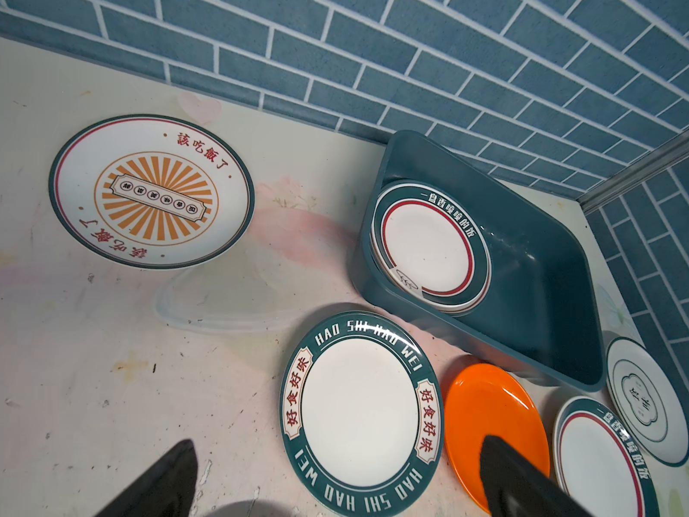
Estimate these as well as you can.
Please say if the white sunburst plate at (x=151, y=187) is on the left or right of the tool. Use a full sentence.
The lateral correction needed for the white sunburst plate at (x=151, y=187) is to the left.
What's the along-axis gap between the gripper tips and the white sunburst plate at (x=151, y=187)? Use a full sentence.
Counting only the direction the gripper points, the white sunburst plate at (x=151, y=187) is ahead of the jaw tips by 26.3 cm.
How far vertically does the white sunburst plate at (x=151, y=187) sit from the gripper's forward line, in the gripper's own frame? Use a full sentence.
Aligning the fingers with the white sunburst plate at (x=151, y=187), as seen in the wrist camera, takes a vertical move of 3.4 cm up.
